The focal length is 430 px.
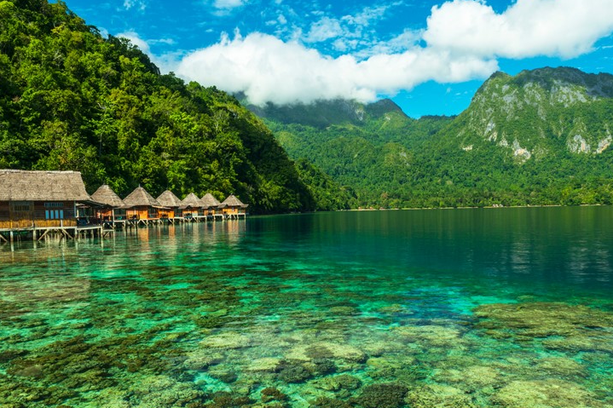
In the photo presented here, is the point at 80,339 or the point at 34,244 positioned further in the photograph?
the point at 34,244

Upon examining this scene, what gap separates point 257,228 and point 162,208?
15.5 metres

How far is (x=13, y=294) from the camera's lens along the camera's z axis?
14.5 meters

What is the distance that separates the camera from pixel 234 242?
122 feet

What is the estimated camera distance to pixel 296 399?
21.7 ft

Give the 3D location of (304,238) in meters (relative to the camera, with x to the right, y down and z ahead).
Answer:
(-0.33, 3.57, 42.04)

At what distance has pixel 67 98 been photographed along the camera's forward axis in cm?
5588

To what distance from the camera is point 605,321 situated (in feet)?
37.3

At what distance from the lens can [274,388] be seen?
22.9 feet

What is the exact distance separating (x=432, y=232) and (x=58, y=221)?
38018mm

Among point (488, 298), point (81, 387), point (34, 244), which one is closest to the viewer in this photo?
point (81, 387)

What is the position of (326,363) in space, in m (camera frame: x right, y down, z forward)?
(0.38, 3.18, 8.26)

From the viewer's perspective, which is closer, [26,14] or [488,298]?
[488,298]

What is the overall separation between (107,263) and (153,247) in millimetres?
9201

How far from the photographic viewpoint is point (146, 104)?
7530 centimetres

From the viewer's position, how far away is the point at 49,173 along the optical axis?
38.9 m

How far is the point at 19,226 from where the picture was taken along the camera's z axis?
1457 inches

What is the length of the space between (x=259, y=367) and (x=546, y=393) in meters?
4.92

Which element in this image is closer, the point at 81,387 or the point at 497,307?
the point at 81,387

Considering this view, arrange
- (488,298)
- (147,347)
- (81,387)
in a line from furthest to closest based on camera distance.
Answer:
(488,298) → (147,347) → (81,387)

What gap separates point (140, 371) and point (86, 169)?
51.1 metres

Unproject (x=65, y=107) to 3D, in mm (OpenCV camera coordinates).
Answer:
(-31634, -12285, 55341)

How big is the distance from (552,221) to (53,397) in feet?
224
